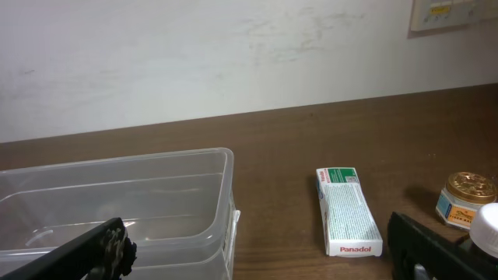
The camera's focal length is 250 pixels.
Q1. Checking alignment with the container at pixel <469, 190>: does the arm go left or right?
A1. right

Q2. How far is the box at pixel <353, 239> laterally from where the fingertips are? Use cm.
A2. 10.5 centimeters to the right

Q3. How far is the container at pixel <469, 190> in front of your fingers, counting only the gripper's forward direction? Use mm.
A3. 136 millimeters

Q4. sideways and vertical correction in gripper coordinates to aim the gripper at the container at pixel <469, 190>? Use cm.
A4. 22.2 centimeters to the right and 8.0 centimeters down

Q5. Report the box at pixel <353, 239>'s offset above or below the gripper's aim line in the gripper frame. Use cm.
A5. 12.3 centimeters down

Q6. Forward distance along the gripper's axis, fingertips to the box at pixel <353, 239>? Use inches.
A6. 4.5 inches

